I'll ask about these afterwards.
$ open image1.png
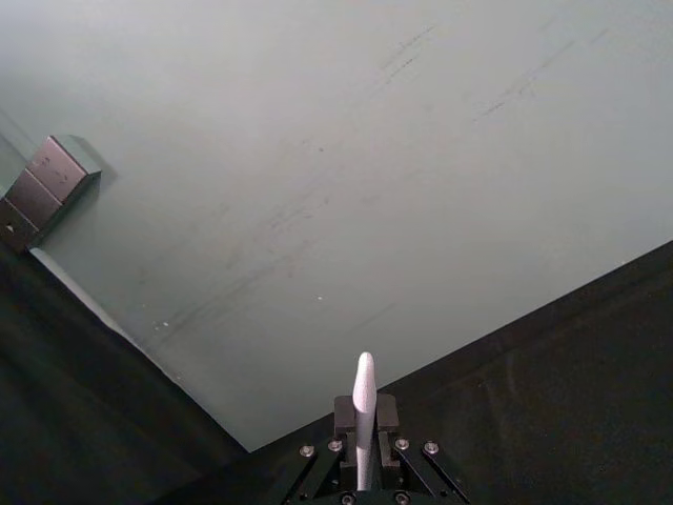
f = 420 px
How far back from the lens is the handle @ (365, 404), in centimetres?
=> approx. 15.0 centimeters
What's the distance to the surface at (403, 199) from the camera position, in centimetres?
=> approx. 69.0 centimeters
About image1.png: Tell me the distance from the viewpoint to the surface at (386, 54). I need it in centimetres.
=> approx. 61.0 centimeters
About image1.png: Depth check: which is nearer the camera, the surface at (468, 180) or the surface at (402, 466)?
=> the surface at (402, 466)
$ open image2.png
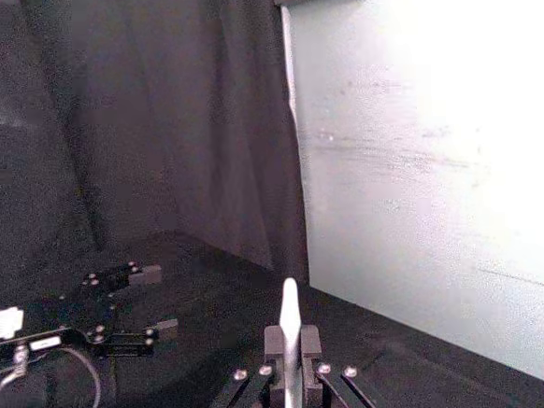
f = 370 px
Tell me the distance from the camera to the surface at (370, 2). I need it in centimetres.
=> approx. 68.5 centimeters
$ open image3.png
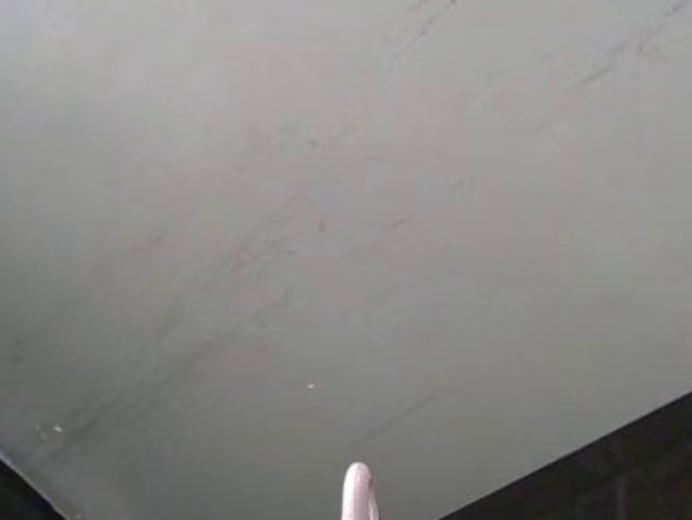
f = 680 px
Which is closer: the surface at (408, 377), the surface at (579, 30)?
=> the surface at (579, 30)
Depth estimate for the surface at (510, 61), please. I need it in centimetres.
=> approx. 63.9 centimeters
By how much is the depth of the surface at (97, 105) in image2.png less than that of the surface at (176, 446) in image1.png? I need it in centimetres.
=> 18.5 centimeters
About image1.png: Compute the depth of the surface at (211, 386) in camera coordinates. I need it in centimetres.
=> approx. 92.8 centimeters
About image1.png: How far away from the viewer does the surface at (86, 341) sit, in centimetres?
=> approx. 84.3 centimeters
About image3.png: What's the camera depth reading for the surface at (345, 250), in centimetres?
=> approx. 72.2 centimeters
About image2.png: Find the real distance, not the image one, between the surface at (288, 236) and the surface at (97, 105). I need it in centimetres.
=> approx. 52.2 centimeters
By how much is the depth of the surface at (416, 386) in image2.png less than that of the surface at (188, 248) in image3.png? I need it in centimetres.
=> 36.8 centimeters
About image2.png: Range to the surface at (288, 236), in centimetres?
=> approx. 93.4 centimeters
